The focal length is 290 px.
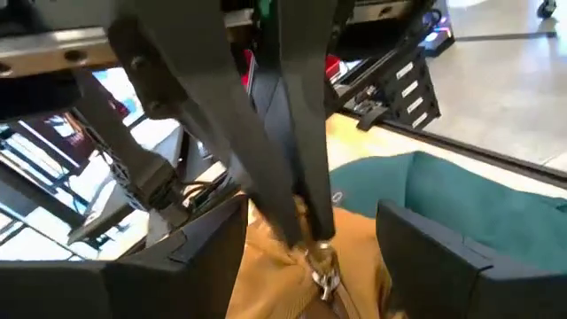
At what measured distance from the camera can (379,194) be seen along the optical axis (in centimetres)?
23.3

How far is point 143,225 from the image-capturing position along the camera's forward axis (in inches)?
25.00

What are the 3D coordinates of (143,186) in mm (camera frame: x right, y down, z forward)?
(-232, 39, 464)

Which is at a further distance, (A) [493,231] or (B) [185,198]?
(B) [185,198]

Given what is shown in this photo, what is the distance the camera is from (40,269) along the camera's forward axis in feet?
0.11

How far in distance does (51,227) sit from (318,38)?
320.8 centimetres

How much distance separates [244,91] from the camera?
9.3 centimetres

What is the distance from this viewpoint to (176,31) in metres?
0.08

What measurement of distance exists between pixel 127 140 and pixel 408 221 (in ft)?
1.51

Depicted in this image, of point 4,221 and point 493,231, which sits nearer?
point 493,231

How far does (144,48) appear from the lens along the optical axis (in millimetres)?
92

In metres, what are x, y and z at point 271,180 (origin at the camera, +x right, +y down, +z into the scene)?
(-0.005, 0.006, 0.098)

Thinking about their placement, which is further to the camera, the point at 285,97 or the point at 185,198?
the point at 185,198

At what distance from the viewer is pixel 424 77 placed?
621mm

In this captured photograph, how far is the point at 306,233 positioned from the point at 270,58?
64 millimetres

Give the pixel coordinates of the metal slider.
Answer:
(323, 265)

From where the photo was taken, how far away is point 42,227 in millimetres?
2452
